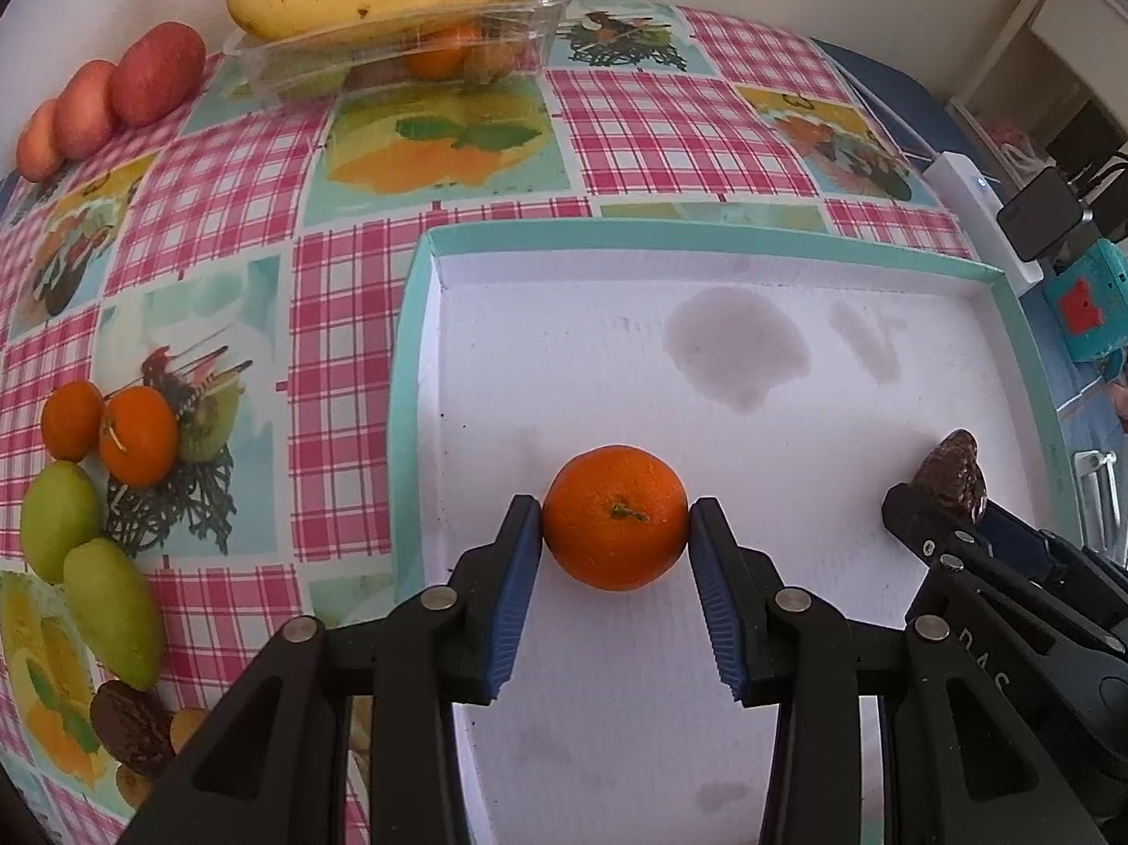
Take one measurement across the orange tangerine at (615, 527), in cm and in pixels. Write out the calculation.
Physical span: about 3.9 cm
Endpoints: (615, 445), (615, 591)
Apparent span = 591 - 445 = 146 px
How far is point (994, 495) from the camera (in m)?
0.175
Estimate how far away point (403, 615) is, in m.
0.070
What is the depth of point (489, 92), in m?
0.213
